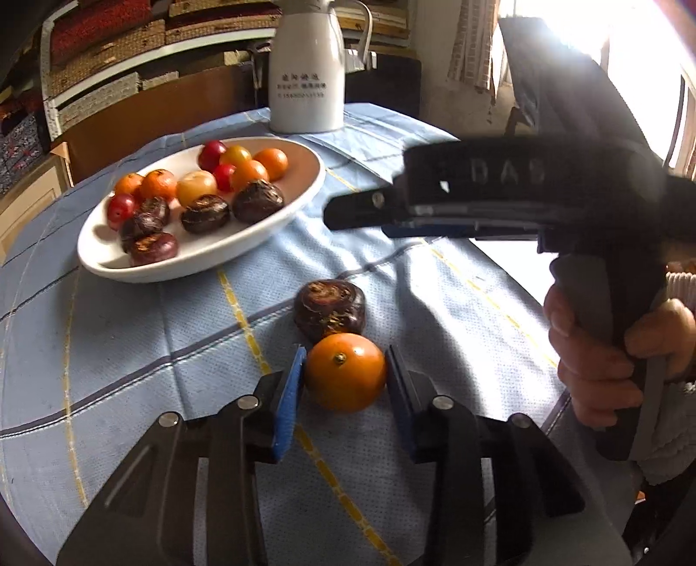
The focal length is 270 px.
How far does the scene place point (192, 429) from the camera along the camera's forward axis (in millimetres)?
67

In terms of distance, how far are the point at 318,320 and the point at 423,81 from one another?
5.523 ft

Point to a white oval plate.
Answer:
(278, 227)

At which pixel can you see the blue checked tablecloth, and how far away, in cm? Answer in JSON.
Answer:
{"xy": [130, 356], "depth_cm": 13.1}

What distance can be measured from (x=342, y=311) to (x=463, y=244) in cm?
14.3

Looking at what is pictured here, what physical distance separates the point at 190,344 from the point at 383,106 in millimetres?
1514

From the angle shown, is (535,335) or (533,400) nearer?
(533,400)

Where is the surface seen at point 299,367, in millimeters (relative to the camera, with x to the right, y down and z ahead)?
(-18, 34, 107)

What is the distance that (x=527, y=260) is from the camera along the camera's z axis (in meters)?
0.210

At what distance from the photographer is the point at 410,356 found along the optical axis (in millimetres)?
147

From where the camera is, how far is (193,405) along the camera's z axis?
4.68 inches

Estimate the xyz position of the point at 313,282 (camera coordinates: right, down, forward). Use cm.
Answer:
(-1.8, -0.2, 15.7)

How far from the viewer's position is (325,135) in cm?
40.9

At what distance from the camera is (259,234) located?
0.166 meters

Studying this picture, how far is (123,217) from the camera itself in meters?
0.184

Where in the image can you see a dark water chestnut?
(329,308)

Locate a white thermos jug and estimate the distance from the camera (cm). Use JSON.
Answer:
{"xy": [306, 73], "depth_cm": 33.1}

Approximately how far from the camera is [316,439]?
11.3 cm

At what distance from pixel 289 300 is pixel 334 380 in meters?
0.081

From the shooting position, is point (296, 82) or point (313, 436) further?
point (296, 82)
